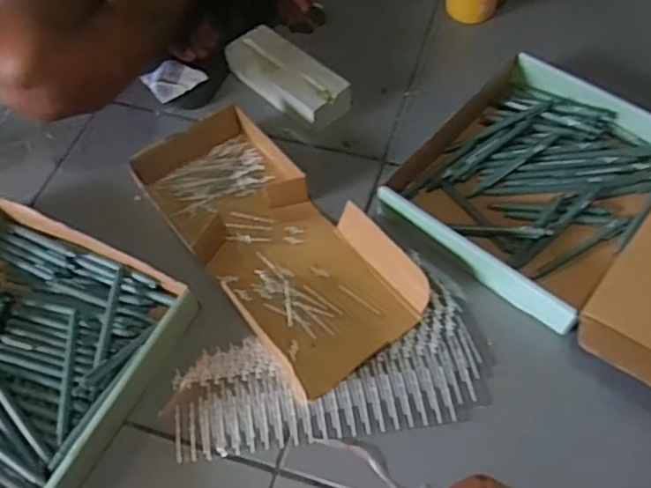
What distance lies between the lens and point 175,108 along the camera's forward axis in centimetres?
87.0

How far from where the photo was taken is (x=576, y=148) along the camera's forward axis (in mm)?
781

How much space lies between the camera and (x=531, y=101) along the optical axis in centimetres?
81.0

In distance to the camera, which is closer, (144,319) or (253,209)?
(144,319)

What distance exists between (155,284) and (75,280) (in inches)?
3.53

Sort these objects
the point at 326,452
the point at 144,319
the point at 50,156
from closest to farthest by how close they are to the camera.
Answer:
the point at 326,452
the point at 144,319
the point at 50,156

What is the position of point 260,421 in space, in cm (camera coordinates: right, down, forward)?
(-6.4, 17.7, 63.0)

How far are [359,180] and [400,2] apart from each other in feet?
1.260

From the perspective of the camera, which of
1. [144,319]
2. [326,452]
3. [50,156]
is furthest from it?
[50,156]

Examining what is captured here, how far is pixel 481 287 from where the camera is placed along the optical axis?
0.698 m

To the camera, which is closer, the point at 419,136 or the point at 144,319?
the point at 144,319

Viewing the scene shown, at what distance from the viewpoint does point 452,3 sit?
92.9 centimetres

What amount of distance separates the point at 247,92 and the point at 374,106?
176 mm

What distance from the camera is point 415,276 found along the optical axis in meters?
0.675

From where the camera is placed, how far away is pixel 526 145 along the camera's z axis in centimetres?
78.0

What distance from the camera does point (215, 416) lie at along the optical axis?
633 millimetres

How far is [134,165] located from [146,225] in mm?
74

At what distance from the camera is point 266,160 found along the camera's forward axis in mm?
807

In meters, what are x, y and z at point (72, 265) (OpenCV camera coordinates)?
(-0.282, 0.024, 0.706)

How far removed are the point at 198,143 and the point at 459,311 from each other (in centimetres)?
37.5

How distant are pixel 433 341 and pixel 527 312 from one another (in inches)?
4.05

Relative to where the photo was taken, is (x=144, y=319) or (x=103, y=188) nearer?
(x=144, y=319)

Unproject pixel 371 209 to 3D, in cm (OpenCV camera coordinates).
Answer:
(5.6, -4.2, 76.7)
